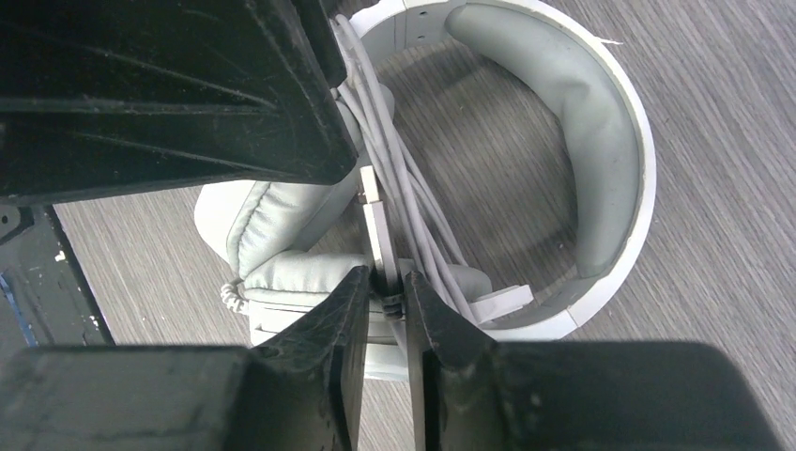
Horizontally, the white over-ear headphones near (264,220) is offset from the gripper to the left.
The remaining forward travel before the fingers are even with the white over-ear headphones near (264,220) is 2.4 cm.
